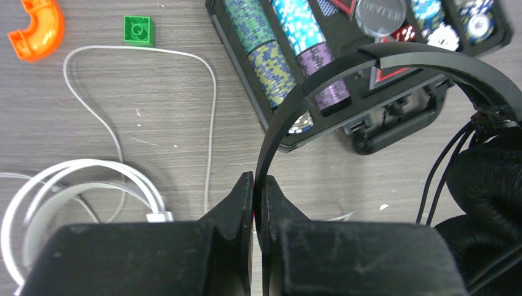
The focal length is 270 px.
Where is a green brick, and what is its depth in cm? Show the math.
Location: (138, 24)
Edges: (124, 31), (154, 31)
Apparent span = 154 - 124 = 30 px
Actual span ≈ 3.7 cm
Depth = focal length * actual span / apparent span = 270 * 3.7 / 30 = 33.3 cm
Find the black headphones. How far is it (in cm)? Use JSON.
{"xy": [481, 234], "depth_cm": 14.0}
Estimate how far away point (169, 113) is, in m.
0.359
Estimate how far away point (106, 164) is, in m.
0.313
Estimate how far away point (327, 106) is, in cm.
32.2
